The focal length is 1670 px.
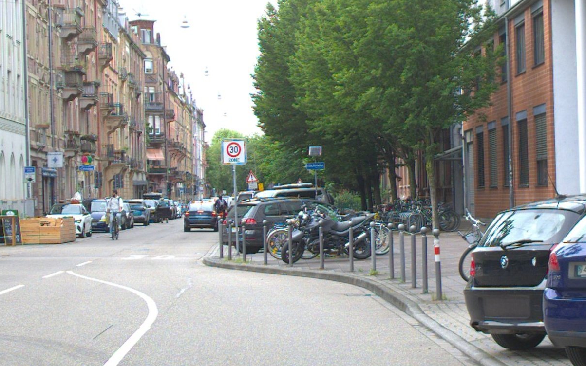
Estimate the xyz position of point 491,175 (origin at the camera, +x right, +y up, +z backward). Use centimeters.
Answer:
(807, 29, -6790)

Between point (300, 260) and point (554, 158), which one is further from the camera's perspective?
point (554, 158)

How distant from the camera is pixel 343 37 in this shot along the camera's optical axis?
5166 cm

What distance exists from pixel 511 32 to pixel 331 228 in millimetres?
27604

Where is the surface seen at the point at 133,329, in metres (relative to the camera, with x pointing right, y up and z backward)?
(-1.82, -1.67, -19.08)

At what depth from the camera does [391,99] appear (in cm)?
5087

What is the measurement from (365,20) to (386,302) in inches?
1086

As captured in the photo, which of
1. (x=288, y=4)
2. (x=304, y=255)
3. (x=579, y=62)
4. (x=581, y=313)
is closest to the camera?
(x=581, y=313)

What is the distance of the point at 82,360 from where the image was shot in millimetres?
15232

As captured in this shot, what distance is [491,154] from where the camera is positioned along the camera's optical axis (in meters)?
68.0

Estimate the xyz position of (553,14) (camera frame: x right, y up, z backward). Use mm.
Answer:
(8217, 5283, -52860)

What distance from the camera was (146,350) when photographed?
16.3 meters

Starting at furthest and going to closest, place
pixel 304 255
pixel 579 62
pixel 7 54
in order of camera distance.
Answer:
pixel 7 54 → pixel 579 62 → pixel 304 255

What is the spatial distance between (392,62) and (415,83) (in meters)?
4.35

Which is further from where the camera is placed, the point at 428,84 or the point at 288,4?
the point at 288,4

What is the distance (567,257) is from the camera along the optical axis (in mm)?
12270

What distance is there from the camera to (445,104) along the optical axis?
50.7 metres

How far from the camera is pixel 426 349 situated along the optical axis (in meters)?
16.4

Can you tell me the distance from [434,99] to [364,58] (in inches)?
142

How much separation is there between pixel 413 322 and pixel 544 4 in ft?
114

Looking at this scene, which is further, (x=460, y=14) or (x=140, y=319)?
(x=460, y=14)

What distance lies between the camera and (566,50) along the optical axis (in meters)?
50.2

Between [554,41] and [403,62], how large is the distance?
5.36 metres
